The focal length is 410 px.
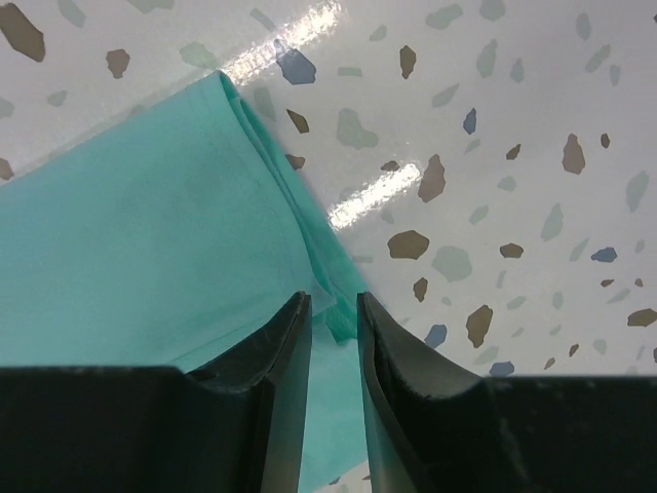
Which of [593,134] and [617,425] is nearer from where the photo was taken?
[617,425]

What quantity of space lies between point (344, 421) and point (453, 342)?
0.08 metres

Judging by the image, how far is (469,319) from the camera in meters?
0.23

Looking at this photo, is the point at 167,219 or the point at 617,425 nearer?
the point at 617,425

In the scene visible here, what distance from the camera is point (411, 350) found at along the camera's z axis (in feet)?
0.30

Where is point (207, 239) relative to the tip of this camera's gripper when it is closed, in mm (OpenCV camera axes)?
(-57, -24, 33)

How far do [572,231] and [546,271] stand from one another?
25 mm

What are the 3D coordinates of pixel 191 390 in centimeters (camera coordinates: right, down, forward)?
(-1.5, 1.4, 4.0)

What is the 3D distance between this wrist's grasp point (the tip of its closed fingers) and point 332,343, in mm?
70

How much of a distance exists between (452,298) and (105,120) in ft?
0.61

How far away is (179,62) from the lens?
16.3cm

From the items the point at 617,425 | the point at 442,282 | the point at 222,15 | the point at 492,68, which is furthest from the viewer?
the point at 442,282

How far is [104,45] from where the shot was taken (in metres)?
0.16

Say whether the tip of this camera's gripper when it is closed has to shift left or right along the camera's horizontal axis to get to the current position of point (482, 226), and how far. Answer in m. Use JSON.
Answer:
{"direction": "right", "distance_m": 0.077}

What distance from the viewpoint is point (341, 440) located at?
23.7cm

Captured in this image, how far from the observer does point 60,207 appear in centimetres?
16.8

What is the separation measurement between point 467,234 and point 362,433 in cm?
13.0

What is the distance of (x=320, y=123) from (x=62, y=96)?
10.5 centimetres

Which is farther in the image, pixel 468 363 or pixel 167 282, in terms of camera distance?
pixel 468 363

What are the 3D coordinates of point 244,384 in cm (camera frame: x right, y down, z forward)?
(-1.5, 2.2, 6.8)

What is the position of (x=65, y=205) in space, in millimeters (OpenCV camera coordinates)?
(-114, -20, 168)

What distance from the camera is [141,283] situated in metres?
0.18

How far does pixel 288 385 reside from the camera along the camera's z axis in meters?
0.09

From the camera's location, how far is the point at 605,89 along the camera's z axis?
0.19 m

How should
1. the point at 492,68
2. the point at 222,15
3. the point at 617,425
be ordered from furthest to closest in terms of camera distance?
the point at 492,68 > the point at 222,15 > the point at 617,425

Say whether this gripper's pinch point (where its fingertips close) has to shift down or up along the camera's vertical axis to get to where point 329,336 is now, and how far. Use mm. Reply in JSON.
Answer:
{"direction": "down", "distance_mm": 26}

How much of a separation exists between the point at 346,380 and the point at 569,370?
142 millimetres
